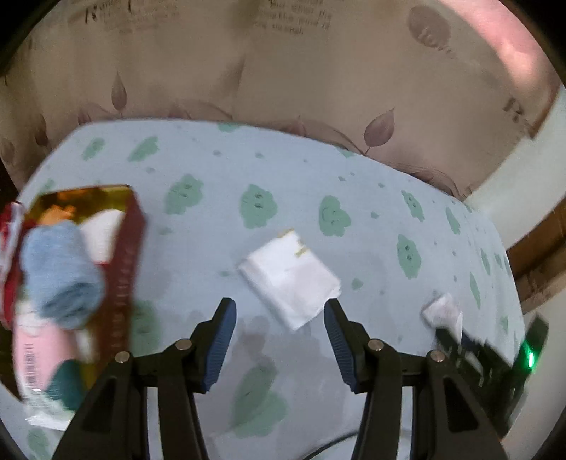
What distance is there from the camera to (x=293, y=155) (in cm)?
31.9

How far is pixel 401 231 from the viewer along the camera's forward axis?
28.7 centimetres

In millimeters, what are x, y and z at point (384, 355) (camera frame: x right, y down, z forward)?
(40, 42, 67)

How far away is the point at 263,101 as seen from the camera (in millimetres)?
298

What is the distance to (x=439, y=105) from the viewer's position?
9.23 inches

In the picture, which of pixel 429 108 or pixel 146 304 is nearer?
pixel 146 304

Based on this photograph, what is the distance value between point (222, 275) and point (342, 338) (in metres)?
0.142

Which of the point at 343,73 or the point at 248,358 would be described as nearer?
the point at 248,358

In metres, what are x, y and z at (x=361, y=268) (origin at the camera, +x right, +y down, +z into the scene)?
(0.094, 0.028, 0.238)

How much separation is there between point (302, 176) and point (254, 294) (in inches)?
7.28

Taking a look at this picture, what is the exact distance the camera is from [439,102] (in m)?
0.230

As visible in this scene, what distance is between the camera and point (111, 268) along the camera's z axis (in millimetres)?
132

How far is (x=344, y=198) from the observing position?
0.295m

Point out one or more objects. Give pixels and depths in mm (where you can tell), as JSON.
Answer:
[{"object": "dark red box", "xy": [123, 269], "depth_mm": 154}, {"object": "folded white cloth", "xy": [290, 278], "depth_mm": 191}, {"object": "pink packet", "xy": [33, 354]}, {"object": "light blue rolled cloth", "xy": [62, 272]}]

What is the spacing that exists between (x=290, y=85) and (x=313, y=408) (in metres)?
0.404

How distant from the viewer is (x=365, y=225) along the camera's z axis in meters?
0.277

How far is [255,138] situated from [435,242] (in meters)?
0.348

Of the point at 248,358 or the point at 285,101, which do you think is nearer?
the point at 248,358
